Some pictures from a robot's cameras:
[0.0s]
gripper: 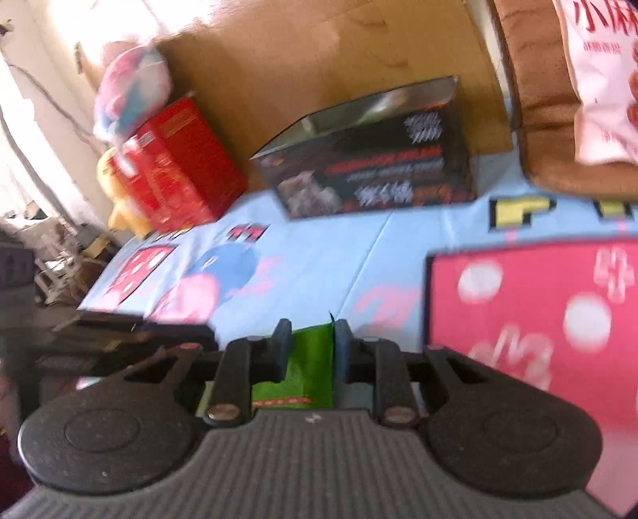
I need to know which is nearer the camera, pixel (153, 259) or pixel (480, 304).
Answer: Pixel (480, 304).
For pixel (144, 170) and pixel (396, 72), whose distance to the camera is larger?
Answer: Pixel (144, 170).
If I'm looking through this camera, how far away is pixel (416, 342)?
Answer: 14.5 cm.
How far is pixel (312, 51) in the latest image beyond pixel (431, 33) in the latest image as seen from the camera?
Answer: 7.0 cm.
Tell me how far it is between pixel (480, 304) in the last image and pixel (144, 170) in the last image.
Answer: 48.7 cm.
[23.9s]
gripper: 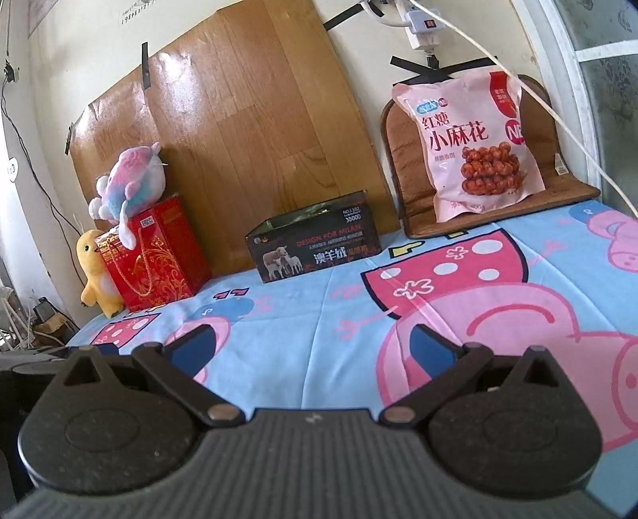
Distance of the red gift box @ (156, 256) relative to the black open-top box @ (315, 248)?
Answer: 32.6 cm.
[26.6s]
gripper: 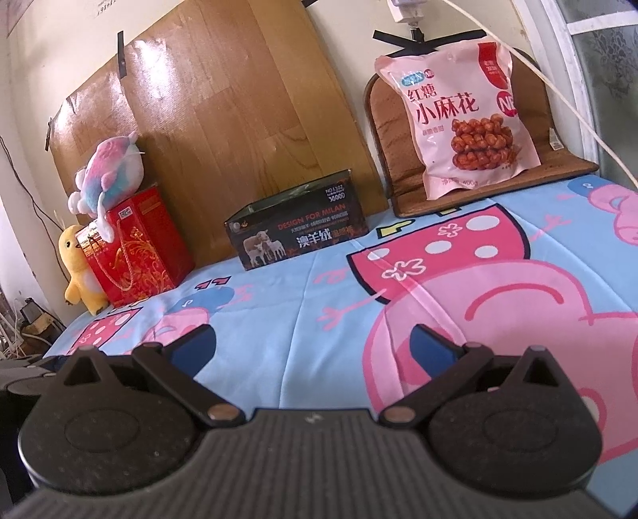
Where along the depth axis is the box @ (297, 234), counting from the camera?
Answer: 42.1 cm.
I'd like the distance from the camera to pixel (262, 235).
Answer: 42.9 cm.
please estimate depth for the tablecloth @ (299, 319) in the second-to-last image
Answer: 33.2 cm.
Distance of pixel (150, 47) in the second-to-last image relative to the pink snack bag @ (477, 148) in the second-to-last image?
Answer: 69.9 cm.
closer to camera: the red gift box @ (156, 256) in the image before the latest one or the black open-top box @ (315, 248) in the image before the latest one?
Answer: The black open-top box.
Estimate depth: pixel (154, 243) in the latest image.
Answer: 49.8 cm.
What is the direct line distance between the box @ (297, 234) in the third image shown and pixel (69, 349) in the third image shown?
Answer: 51.9 cm.
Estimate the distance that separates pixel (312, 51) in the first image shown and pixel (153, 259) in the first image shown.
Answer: 40.5 cm.
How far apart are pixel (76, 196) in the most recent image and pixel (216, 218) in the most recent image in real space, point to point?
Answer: 33.7 cm.
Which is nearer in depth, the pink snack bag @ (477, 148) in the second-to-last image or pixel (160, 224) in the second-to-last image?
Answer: The pink snack bag @ (477, 148) in the second-to-last image.
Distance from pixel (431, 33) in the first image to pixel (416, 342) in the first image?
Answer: 29.2 cm.
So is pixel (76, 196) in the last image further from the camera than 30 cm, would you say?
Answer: Yes.
